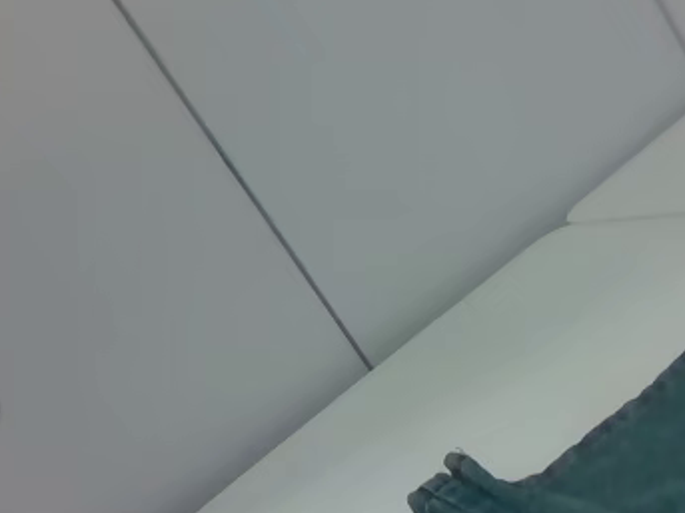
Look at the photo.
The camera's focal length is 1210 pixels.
Can you tell if the surface at <12, 470> is more than 40 centimetres away from the camera?
Yes
Between the surface at <680, 294> and the surface at <362, 30>, what's closest to the camera?
The surface at <680, 294>
What is the distance between the surface at <362, 30> and the surface at <196, 314>, measured point to point? Round it. Don't use digits.
Twenty-five centimetres
What's the distance from my viewpoint to the surface at <120, 90>? Round it. Don't use digits.
Eighty-seven centimetres
